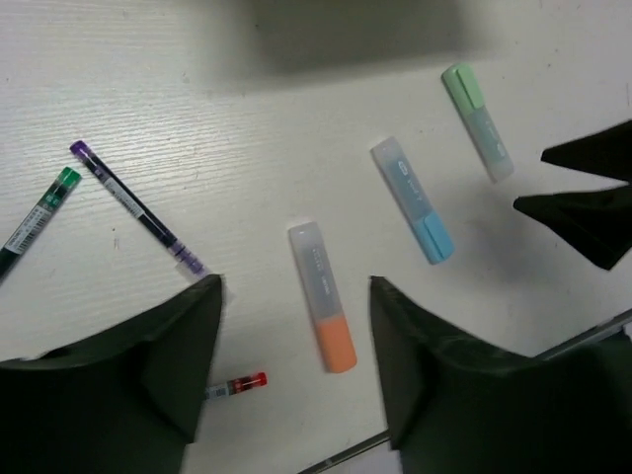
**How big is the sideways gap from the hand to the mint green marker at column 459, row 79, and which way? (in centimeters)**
right 14.1 centimeters

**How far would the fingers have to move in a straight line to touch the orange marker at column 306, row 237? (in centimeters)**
about 14.8 centimeters

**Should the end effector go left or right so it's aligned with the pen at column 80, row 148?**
left

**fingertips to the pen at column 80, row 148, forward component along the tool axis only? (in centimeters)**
about 11.2 centimeters

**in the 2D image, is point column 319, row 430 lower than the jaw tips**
yes

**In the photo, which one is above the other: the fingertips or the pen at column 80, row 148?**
the pen at column 80, row 148

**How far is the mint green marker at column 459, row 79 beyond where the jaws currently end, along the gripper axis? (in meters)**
about 0.256 meters

